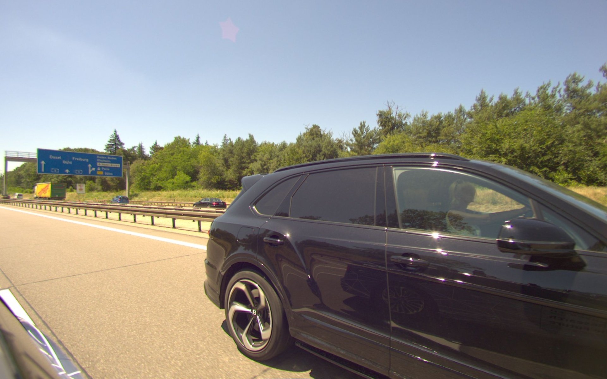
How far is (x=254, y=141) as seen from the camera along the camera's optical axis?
69.2 meters

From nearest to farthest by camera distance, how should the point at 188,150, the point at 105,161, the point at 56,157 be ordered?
the point at 56,157
the point at 105,161
the point at 188,150

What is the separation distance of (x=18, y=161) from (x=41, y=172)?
350 cm

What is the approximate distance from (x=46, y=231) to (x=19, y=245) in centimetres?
360

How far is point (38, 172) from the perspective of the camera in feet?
189

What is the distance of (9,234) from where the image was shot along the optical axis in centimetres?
1118

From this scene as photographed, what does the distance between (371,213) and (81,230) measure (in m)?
13.0

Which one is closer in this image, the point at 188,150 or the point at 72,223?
the point at 72,223

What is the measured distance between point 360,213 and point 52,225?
54.7 ft

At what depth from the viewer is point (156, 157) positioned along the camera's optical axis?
78.7 m

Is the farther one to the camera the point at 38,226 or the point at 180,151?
the point at 180,151

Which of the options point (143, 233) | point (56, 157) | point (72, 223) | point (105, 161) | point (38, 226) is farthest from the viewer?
point (105, 161)

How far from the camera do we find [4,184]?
54.2 m

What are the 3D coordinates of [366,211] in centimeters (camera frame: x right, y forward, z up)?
(82, 383, -28)

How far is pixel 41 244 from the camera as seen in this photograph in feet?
29.4

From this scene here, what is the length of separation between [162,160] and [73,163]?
65.7ft

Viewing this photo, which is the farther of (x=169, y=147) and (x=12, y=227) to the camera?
(x=169, y=147)

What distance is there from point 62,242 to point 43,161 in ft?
207

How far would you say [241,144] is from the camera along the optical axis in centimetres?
6941

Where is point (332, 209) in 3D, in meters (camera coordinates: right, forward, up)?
(0.39, 3.62, -0.24)

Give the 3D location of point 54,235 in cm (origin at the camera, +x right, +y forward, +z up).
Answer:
(-843, 1090, -158)

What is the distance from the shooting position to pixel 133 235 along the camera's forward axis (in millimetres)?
10856

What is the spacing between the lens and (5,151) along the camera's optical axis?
178 feet
